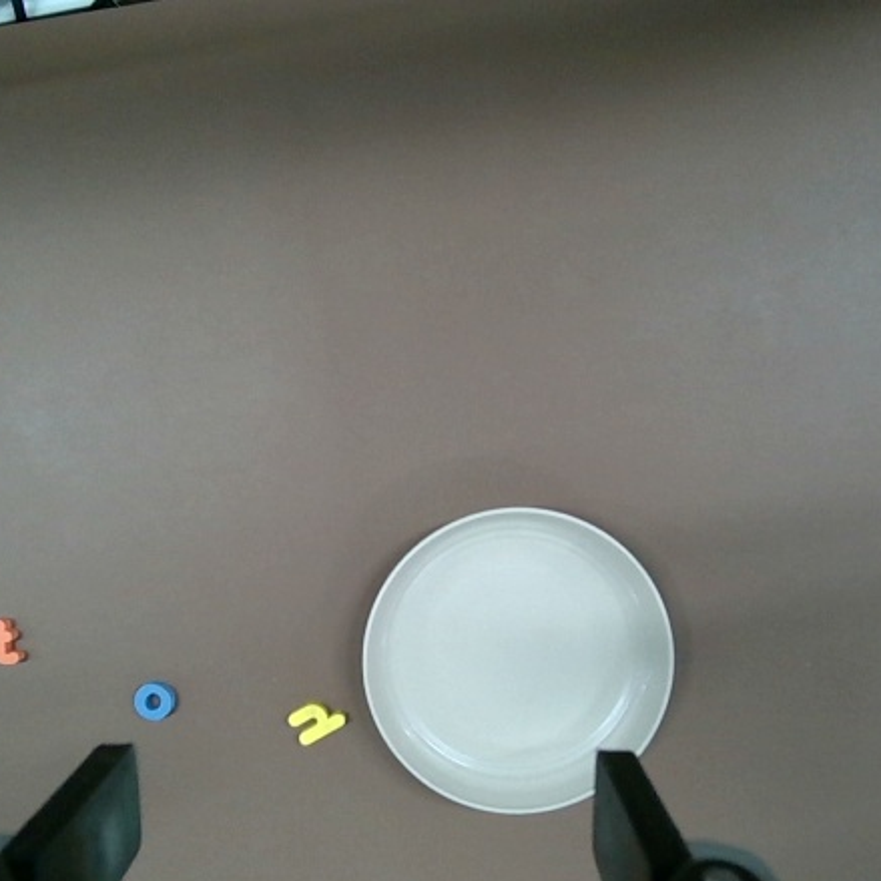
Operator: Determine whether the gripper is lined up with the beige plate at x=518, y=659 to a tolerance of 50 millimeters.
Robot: nope
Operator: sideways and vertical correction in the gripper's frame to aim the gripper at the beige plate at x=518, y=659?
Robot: 76 millimeters right, then 96 millimeters down
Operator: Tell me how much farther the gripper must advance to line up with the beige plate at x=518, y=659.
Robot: approx. 340 millimeters
